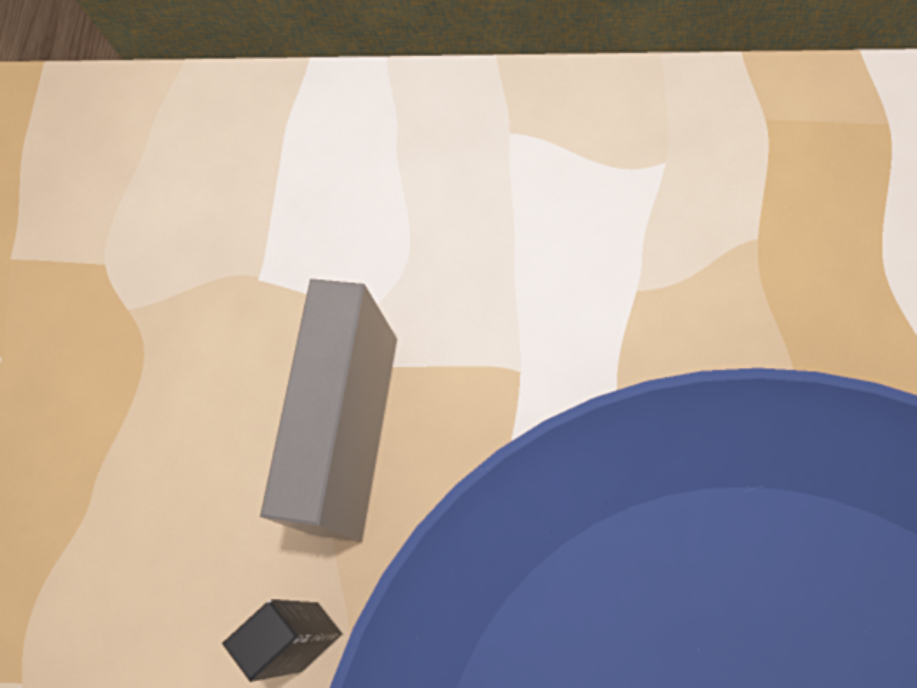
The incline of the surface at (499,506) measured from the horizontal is 42°.
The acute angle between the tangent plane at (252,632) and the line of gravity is 90°.
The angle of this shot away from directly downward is 19°.
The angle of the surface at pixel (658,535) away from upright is 90°.
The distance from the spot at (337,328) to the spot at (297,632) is 86 mm.
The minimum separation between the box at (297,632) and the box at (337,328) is 21 mm.
